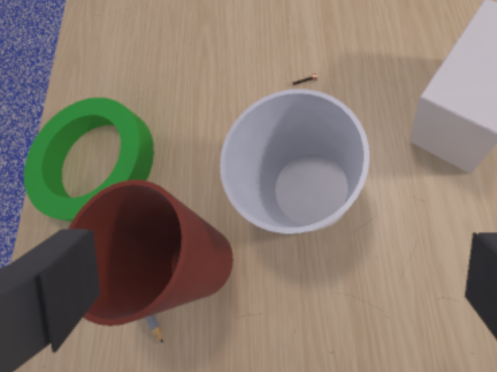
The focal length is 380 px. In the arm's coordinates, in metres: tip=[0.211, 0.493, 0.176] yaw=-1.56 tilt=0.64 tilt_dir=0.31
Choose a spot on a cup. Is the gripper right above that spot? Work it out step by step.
Cup: at (294, 161)
Spot straight below the gripper: (335, 279)
Gap right in the image ≈ -0.029 m
Gap up in the image ≈ 0.089 m
Image right, in the arm's axes = (cos(yaw), sin(yaw)) = (cos(-1.56), sin(-1.56)) = (0.011, -1.000)
Image up, in the arm's axes = (-sin(yaw), cos(yaw)) = (1.000, 0.011)
Move = gap right * image right + gap up * image up = -0.029 * (0.011, -1.000) + 0.089 * (1.000, 0.011) = (0.089, 0.030) m
New position = tip + move = (0.211, 0.493) + (0.089, 0.030) = (0.300, 0.523) m
Distance to move = sqrt(0.089^2 + 0.030^2) = 0.094 m
Lined up (within 0.02 m)? 0.094 >= 0.02, so no
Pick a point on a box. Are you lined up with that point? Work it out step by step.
Box: at (482, 83)
Spot straight below the gripper: (335, 279)
Gap right in the image ≈ 0.097 m
Gap up in the image ≈ 0.106 m
Image right, in the arm's axes = (cos(yaw), sin(yaw)) = (cos(-1.56), sin(-1.56)) = (0.011, -1.000)
Image up, in the arm's axes = (-sin(yaw), cos(yaw)) = (1.000, 0.011)
Move = gap right * image right + gap up * image up = 0.097 * (0.011, -1.000) + 0.106 * (1.000, 0.011) = (0.107, -0.096) m
New position = tip + move = (0.211, 0.493) + (0.107, -0.096) = (0.318, 0.397) m
Distance to move = sqrt(0.107^2 + (-0.096)^2) = 0.144 m
Lined up (within 0.02 m)? 0.144 >= 0.02, so no
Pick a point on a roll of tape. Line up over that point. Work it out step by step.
Roll of tape: at (63, 140)
Spot straight below the gripper: (335, 279)
Gap right in the image ≈ -0.246 m
Gap up in the image ≈ 0.121 m
Image right, in the arm's axes = (cos(yaw), sin(yaw)) = (cos(-1.56), sin(-1.56)) = (0.011, -1.000)
Image up, in the arm's axes = (-sin(yaw), cos(yaw)) = (1.000, 0.011)
Move = gap right * image right + gap up * image up = -0.246 * (0.011, -1.000) + 0.121 * (1.000, 0.011) = (0.118, 0.247) m
New position = tip + move = (0.211, 0.493) + (0.118, 0.247) = (0.329, 0.740) m
Distance to move = sqrt(0.118^2 + 0.247^2) = 0.274 m
Lined up before moving (within 0.02 m)? 0.274 >= 0.02, so no
